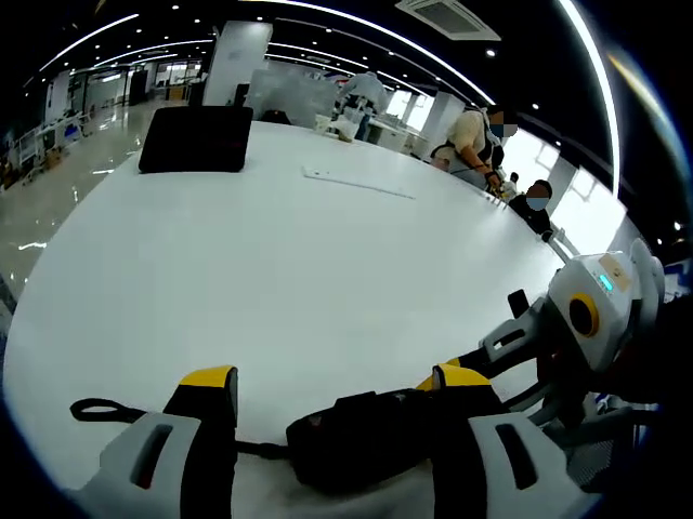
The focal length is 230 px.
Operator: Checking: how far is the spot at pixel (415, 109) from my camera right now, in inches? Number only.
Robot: 194.8
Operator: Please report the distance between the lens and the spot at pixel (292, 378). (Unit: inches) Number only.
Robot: 6.4
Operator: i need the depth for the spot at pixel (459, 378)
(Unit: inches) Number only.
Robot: 3.2
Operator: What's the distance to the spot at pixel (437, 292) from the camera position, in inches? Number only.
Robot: 11.9
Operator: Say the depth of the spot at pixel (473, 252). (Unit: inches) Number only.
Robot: 17.9
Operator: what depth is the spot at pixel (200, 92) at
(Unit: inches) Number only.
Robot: 106.0
